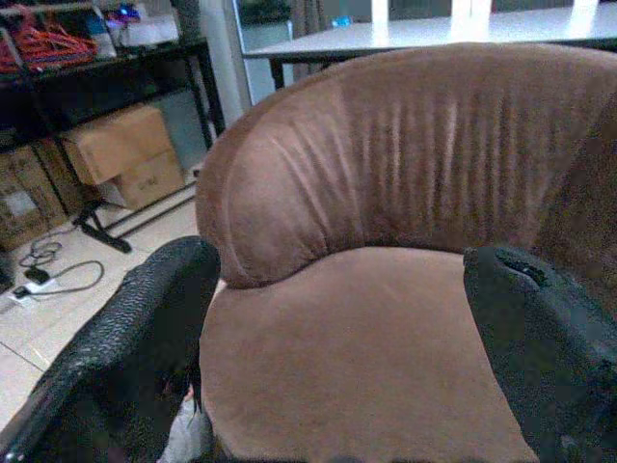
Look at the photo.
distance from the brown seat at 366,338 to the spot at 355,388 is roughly 8 cm
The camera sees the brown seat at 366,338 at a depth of 58 cm.
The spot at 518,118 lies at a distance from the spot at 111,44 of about 176 cm.
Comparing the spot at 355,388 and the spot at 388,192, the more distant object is the spot at 388,192.
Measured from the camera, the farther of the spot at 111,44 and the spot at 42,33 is the spot at 111,44.
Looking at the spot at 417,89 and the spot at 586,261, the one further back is the spot at 417,89.
